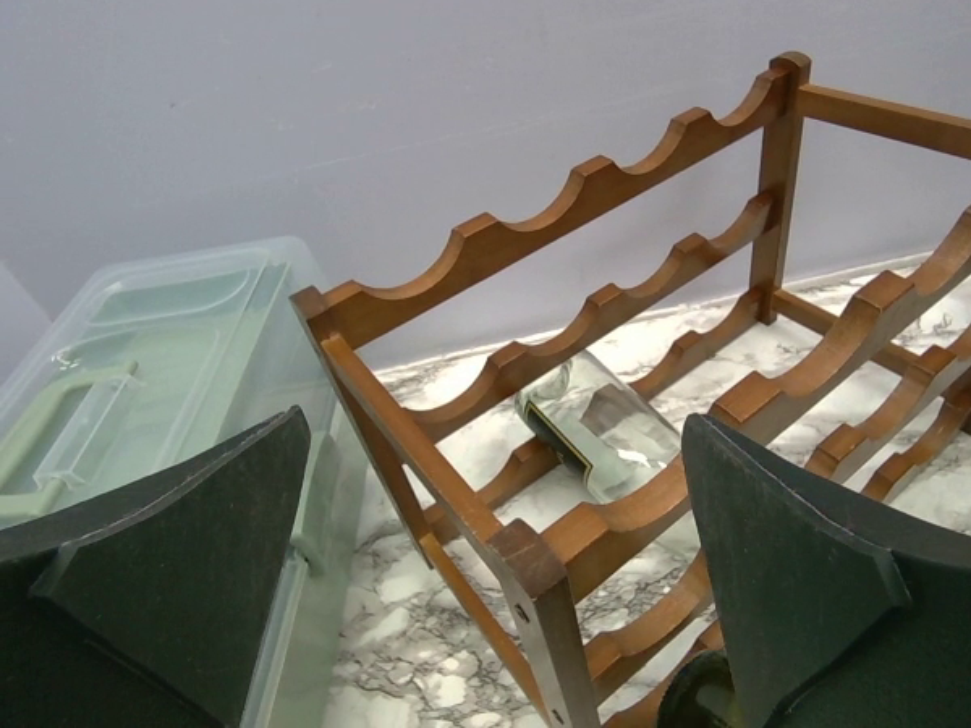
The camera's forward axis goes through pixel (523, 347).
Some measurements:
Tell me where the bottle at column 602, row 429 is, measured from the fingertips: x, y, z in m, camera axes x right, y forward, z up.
(0.069, 0.350, -0.045)

